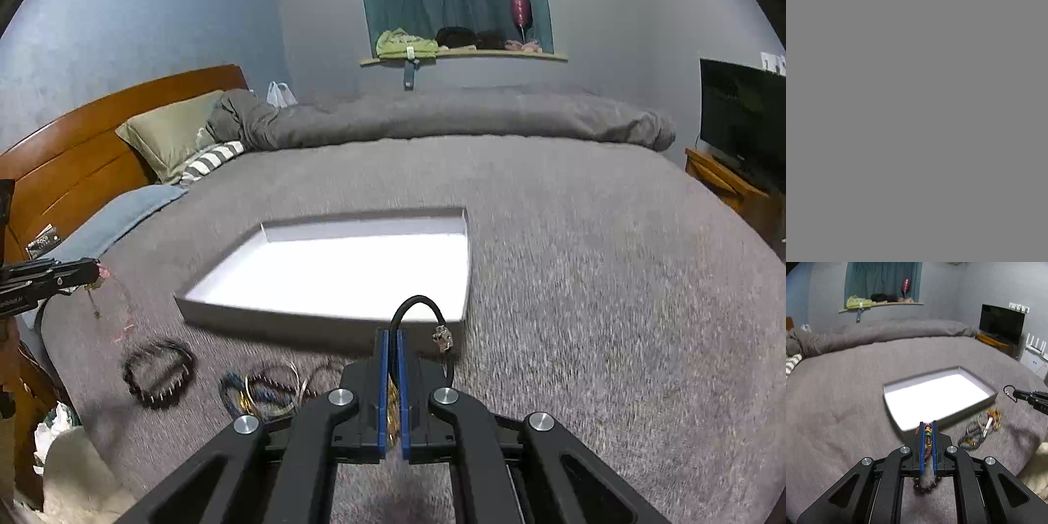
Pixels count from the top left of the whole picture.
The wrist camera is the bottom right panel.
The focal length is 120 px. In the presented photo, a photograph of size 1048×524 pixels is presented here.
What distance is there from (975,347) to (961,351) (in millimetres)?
191

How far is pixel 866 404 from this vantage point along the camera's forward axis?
333mm

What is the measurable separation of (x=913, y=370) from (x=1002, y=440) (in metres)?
0.390

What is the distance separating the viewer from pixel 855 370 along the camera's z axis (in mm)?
495

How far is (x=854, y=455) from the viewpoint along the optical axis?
20.1 cm

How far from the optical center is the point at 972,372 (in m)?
0.393

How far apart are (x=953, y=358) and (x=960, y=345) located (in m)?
0.280

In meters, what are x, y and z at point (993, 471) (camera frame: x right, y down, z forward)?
(0.043, 0.045, 0.051)

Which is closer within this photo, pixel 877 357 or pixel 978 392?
pixel 978 392

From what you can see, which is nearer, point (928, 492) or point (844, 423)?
point (928, 492)

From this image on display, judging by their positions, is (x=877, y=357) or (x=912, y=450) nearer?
(x=912, y=450)

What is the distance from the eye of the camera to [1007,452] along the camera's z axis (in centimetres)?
21.0

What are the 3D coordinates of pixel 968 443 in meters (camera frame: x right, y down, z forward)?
(0.112, 0.110, 0.239)

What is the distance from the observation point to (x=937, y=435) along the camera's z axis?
0.321 feet

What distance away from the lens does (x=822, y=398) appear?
350 mm

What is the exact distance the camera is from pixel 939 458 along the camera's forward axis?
73mm

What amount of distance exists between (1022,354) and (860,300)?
2.583 m
